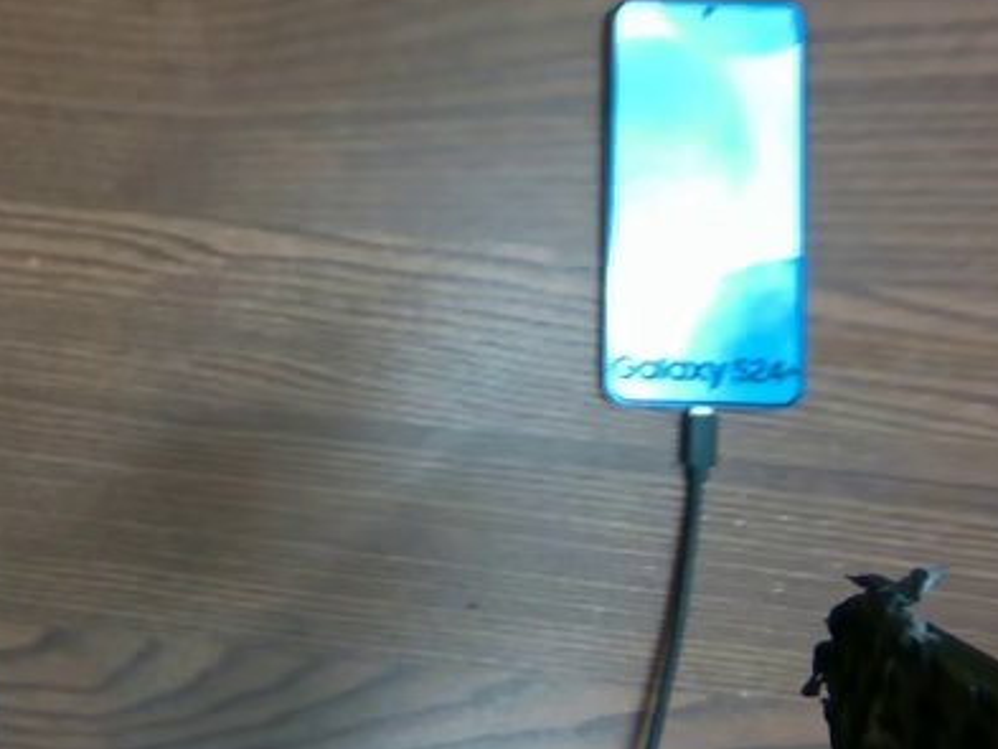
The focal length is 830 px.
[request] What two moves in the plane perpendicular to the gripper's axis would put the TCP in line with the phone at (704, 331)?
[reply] Right 12 cm / down 5 cm.
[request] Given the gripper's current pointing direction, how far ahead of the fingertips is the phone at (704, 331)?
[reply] 21 cm.
